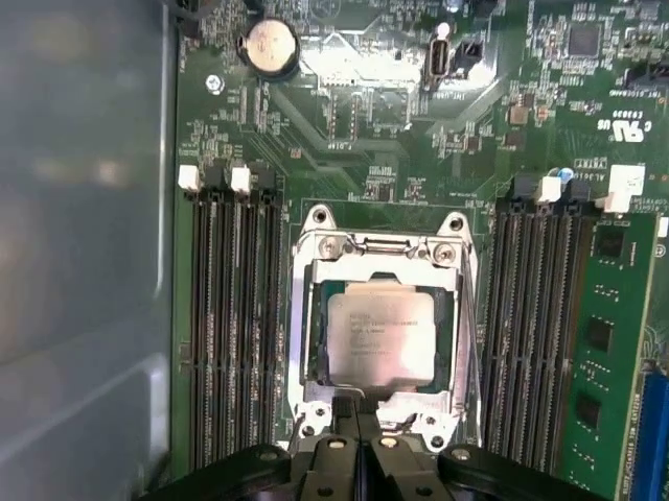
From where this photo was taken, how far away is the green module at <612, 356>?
Estimated at 14.6 centimetres.
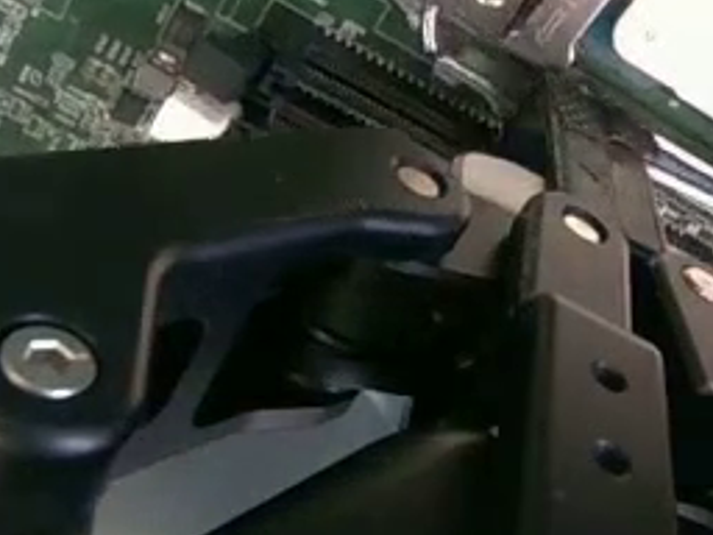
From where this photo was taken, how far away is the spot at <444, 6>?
Estimated at 14.4 centimetres.
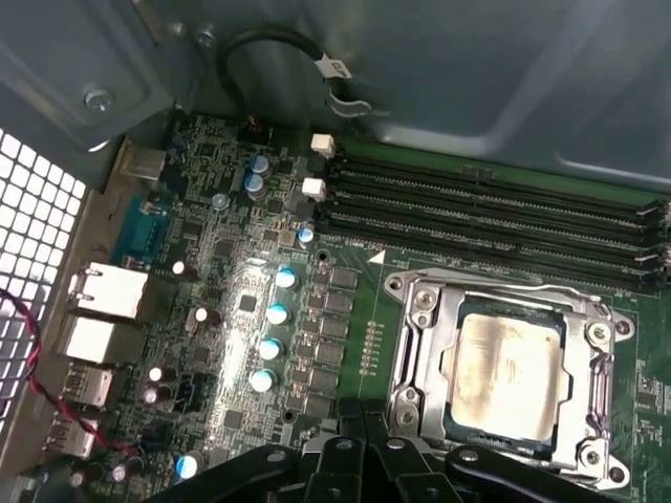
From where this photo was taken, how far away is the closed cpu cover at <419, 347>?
Estimated at 16.4 centimetres.
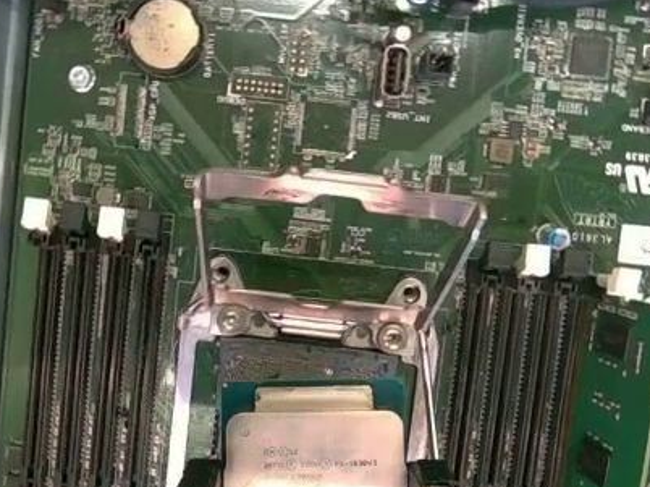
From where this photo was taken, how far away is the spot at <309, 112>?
Estimated at 18.6 centimetres.
